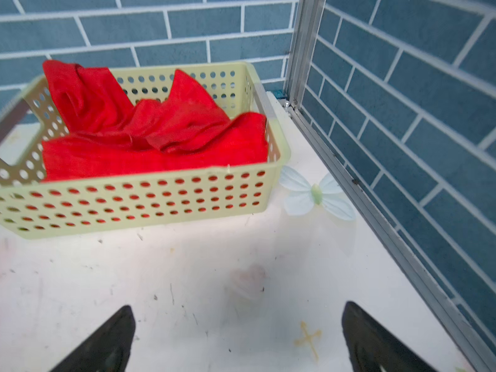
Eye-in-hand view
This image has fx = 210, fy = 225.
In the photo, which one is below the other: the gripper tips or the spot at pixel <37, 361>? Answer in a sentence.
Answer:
The spot at pixel <37, 361> appears below the gripper tips in the photo.
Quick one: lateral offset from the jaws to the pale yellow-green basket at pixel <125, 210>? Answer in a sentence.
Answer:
I'd say 11.0 centimetres left.
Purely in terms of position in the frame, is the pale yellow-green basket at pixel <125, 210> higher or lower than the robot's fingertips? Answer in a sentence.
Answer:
The pale yellow-green basket at pixel <125, 210> is higher in the frame.
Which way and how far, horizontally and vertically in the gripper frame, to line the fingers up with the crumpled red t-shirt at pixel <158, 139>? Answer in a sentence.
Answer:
Shift 7.0 centimetres left and 4.2 centimetres up.
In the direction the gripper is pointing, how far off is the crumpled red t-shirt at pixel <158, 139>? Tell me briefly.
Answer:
Close to 13.0 centimetres.
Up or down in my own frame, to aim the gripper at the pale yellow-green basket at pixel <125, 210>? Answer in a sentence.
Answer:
Go down.
